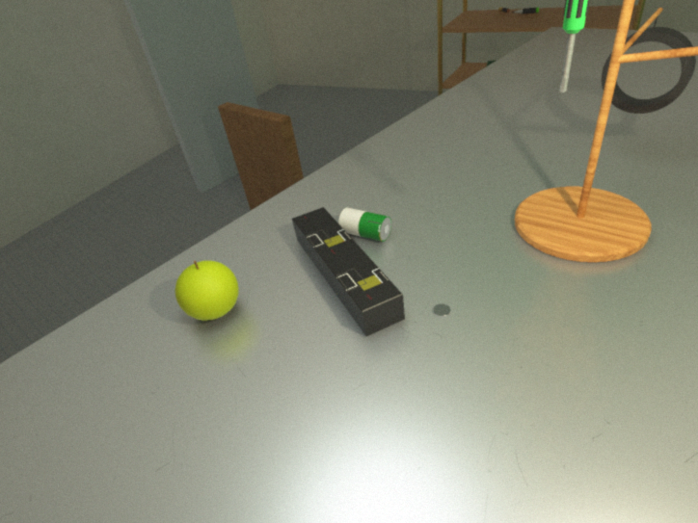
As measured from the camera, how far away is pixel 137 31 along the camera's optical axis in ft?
7.172

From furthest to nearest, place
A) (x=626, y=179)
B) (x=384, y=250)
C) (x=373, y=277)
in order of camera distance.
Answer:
(x=626, y=179), (x=384, y=250), (x=373, y=277)

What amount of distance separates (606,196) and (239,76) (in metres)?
2.459

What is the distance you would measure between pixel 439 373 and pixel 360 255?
16.0cm

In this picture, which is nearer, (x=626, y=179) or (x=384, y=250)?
(x=384, y=250)

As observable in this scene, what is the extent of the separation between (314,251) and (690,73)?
48.7 centimetres

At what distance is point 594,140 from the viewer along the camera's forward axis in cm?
48.6

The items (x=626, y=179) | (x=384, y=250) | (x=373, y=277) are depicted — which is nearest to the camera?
(x=373, y=277)

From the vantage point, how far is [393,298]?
446 mm

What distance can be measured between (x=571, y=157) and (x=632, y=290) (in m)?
0.300

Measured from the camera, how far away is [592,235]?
51.6cm

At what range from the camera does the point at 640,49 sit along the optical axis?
3.381 ft

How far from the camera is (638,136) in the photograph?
714 millimetres

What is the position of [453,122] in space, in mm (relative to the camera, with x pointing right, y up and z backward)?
(194, 258, -848)

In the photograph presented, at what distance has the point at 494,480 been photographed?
0.331 m

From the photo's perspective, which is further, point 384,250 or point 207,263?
point 384,250

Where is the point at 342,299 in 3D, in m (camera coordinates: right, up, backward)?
(-0.007, -0.041, -0.492)

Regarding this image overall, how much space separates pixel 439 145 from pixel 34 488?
696 millimetres

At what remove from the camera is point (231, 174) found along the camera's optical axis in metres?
2.799

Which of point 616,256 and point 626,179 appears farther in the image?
point 626,179

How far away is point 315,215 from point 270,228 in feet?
0.297

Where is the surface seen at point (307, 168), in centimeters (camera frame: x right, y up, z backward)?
(-25.6, 56.7, -277.8)

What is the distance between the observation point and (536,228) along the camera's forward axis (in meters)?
0.539
